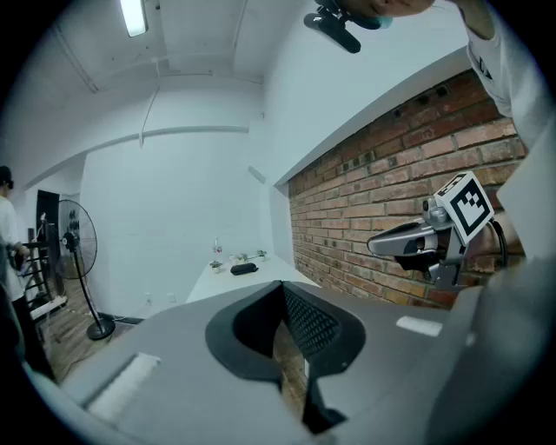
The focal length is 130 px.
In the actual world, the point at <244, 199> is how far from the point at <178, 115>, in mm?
1211 mm
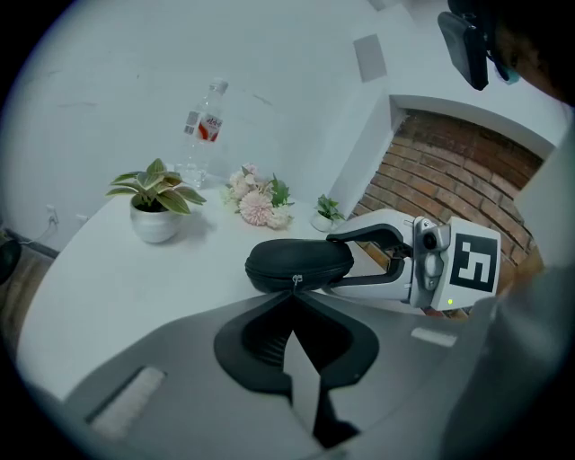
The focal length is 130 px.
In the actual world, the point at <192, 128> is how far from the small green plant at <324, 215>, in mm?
345 mm
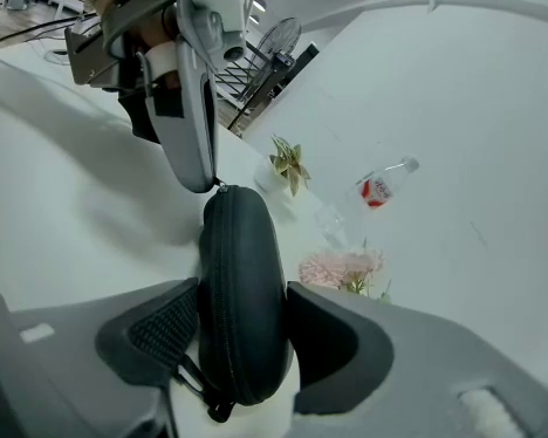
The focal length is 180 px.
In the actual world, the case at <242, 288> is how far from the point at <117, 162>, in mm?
158 mm
